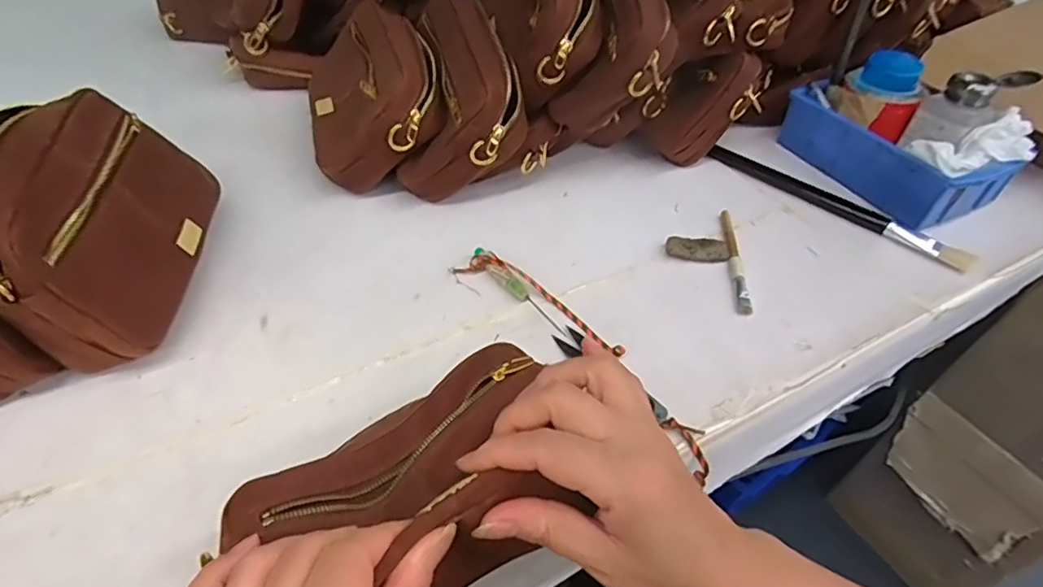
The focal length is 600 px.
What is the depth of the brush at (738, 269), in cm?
52.0
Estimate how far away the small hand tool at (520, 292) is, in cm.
47.3
